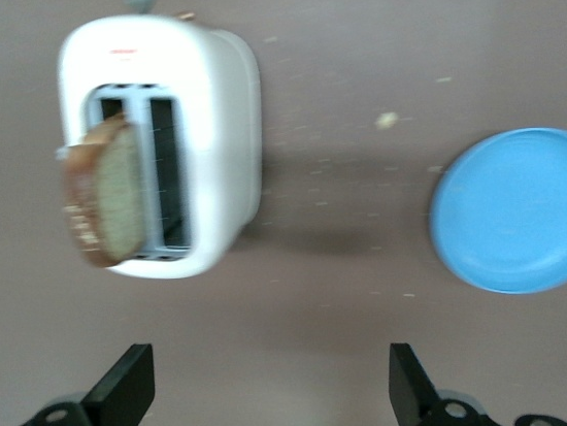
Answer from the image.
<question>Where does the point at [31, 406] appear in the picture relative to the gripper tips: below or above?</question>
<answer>below</answer>
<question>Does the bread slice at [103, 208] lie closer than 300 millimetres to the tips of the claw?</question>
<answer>yes</answer>
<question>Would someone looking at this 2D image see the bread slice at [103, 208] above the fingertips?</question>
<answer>yes</answer>
